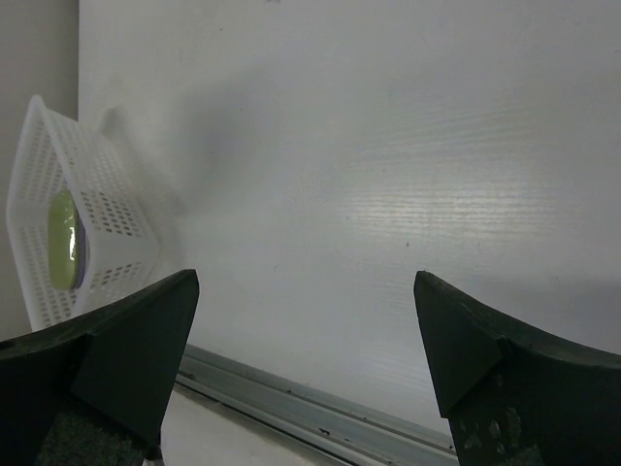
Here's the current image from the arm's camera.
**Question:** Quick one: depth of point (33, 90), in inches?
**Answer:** 28.8

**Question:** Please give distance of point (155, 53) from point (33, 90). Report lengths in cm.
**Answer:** 37.5

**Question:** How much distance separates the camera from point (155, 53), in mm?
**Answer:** 540

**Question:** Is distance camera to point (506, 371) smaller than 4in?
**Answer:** Yes

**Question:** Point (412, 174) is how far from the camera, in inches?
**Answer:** 11.3

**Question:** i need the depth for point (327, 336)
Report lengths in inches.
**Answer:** 13.4

